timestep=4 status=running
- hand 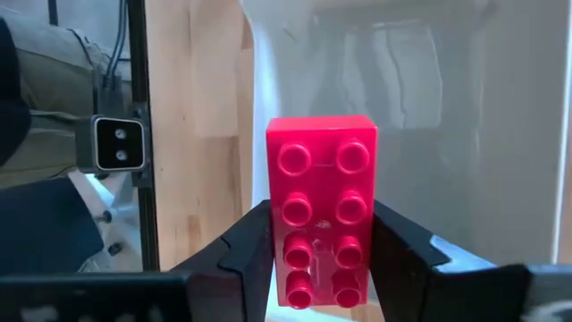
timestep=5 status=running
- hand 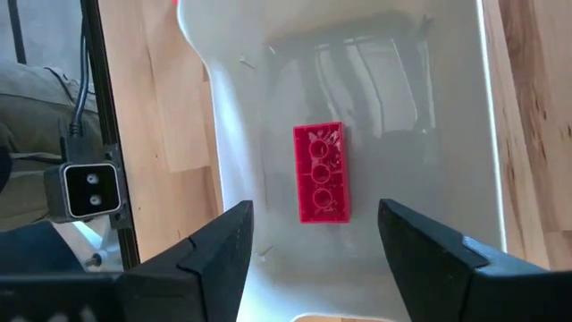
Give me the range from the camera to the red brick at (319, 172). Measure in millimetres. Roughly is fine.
Looks like 192 mm.
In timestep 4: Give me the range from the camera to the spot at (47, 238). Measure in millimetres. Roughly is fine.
Around 862 mm.
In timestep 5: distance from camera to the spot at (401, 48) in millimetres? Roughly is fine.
The spot at (401, 48) sits about 191 mm away.
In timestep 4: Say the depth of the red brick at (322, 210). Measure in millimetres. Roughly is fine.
89 mm.
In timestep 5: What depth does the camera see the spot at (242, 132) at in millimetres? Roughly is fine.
It's roughly 210 mm from the lens.
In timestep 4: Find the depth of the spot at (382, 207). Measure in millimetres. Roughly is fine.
Roughly 96 mm from the viewpoint.
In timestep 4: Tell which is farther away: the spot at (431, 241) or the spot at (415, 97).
Looks like the spot at (415, 97).
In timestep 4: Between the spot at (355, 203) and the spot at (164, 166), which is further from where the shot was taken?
The spot at (164, 166) is deeper.
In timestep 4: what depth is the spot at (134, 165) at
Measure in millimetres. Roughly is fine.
Close to 255 mm.
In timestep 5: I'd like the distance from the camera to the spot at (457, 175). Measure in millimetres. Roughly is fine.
About 185 mm.
